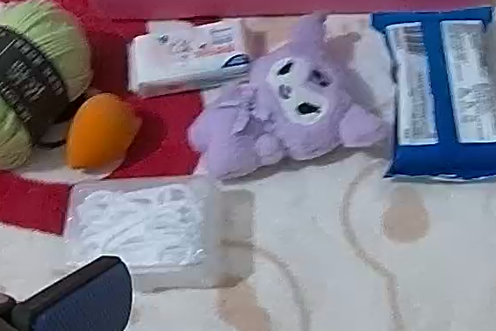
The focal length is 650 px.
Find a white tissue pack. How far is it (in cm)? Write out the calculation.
Pixel: (188, 54)
Opposite edges: (128, 61), (247, 50)
Span in pixels = sqrt((247 - 128)**2 + (61 - 50)**2) = 120 px
Physical span ~ 8.4 cm
Depth = focal length * physical span / span in pixels = 650 * 8.4 / 120 = 45.5 cm
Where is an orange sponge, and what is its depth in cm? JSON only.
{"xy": [100, 140], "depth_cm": 39.1}
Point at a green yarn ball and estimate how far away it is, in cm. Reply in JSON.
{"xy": [12, 81], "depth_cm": 36.9}
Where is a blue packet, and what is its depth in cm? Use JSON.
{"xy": [451, 94], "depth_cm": 40.5}
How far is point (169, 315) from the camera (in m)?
0.35
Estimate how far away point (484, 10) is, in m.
0.44
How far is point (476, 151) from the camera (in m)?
0.39
